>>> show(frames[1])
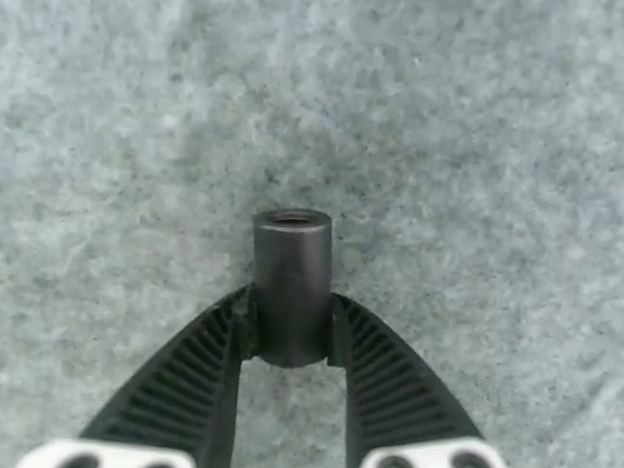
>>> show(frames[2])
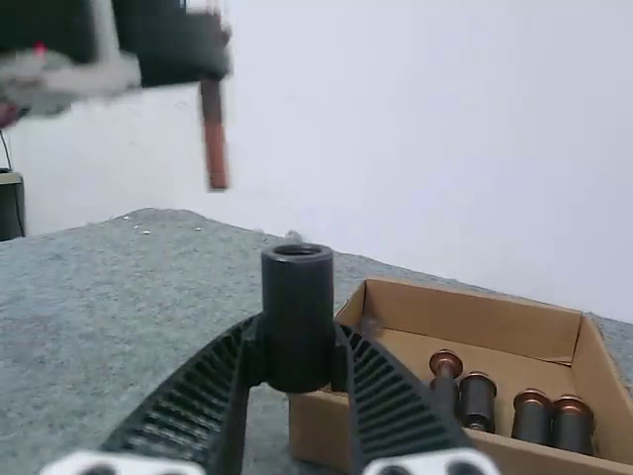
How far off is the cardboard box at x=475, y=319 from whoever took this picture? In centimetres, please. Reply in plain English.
The depth is 33.7 centimetres.
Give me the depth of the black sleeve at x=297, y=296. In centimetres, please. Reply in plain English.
Roughly 10.7 centimetres.
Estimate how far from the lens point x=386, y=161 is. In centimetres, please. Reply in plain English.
The depth is 48.4 centimetres.
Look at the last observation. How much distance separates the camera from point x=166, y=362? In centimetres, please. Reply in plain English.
I'd say 30.5 centimetres.
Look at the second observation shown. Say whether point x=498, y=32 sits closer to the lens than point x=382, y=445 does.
No
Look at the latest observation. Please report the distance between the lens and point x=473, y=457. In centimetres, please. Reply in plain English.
7.4 centimetres.
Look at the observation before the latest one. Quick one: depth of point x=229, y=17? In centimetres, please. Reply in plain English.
Depth: 11.6 centimetres.
